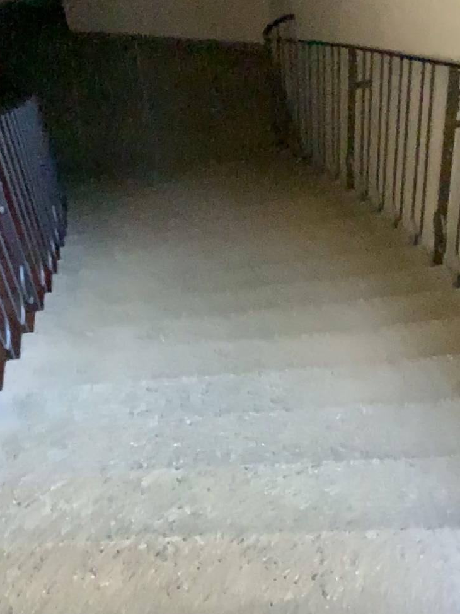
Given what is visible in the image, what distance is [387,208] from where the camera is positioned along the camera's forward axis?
4.89 metres

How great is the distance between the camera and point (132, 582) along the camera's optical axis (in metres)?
1.93

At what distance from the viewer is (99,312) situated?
379cm

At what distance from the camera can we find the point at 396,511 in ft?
6.98

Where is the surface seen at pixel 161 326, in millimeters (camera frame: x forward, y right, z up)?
(3575, -244, -71)

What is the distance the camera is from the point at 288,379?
2.97m

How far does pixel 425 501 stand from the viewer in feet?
7.08

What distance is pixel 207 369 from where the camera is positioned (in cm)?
310

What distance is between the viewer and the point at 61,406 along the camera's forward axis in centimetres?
283

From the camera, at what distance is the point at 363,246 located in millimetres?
4560

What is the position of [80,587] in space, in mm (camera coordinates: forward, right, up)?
(1927, -291, -542)
